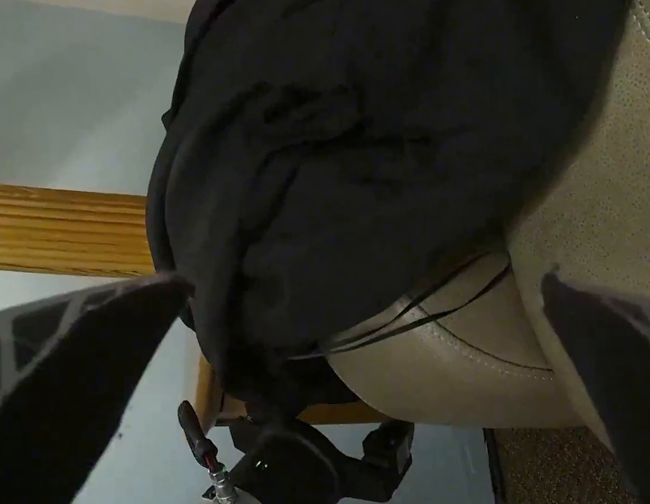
farthest of the spot at <594, 46> and the spot at <402, 317> = spot at <402, 317>
the spot at <448, 296> vs the spot at <625, 240> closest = spot at <625, 240>
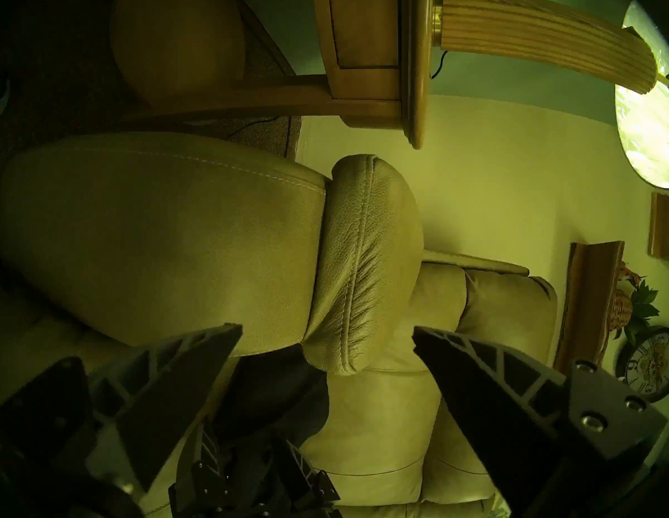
farthest of the spot at <558, 134> and the spot at <97, 354> = spot at <558, 134>
the spot at <400, 377> vs the spot at <152, 205> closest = spot at <152, 205>
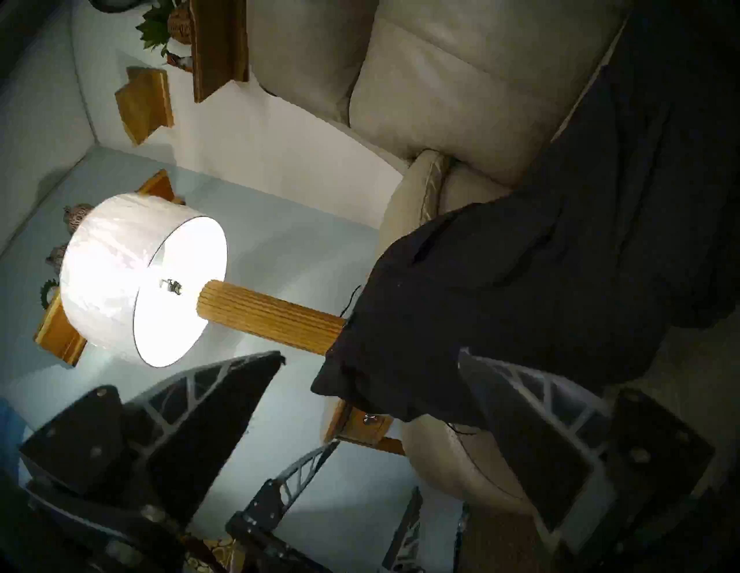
farthest of the spot at <201, 355> and the spot at <495, 49> = spot at <201, 355>
the spot at <316, 173> vs the spot at <299, 380> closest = spot at <299, 380>
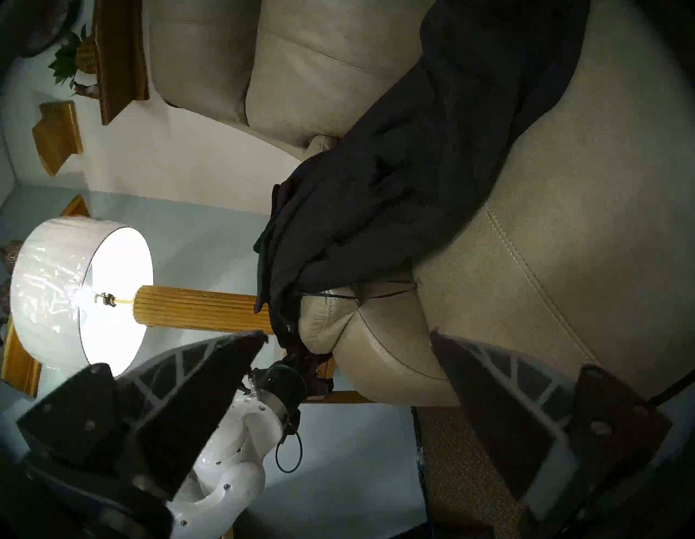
farthest of the spot at <541, 304> and the spot at <133, 441> = spot at <541, 304>
the spot at <485, 169> vs the spot at <219, 261> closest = spot at <485, 169>
